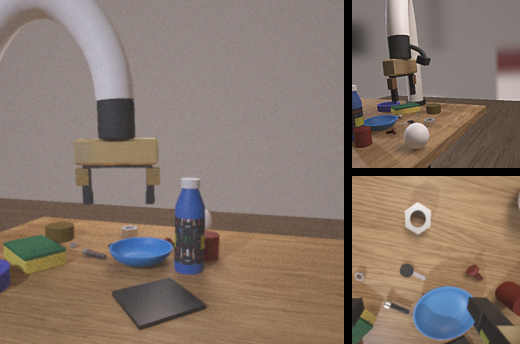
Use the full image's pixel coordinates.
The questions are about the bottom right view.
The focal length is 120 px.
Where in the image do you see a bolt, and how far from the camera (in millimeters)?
(395, 306), 185 millimeters

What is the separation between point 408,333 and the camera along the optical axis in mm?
214

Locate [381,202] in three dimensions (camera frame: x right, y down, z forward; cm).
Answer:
(-7.5, -7.5, 15.8)

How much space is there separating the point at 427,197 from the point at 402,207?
0.117 feet

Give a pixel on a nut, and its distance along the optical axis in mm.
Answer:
(424,211), 156 mm

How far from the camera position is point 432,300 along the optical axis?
0.665 feet

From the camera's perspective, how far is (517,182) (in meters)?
0.190

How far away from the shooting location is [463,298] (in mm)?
205

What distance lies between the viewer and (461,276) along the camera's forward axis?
20.7 centimetres

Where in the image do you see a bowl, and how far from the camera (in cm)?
(443, 313), 21.3 cm

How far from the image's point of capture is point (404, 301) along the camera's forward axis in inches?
7.75

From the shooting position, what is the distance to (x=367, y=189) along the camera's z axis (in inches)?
5.97

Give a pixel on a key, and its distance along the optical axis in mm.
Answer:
(410, 271), 183 mm

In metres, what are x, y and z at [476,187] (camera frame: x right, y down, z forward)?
(0.047, -0.091, 0.180)

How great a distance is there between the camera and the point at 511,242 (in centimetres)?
20.9
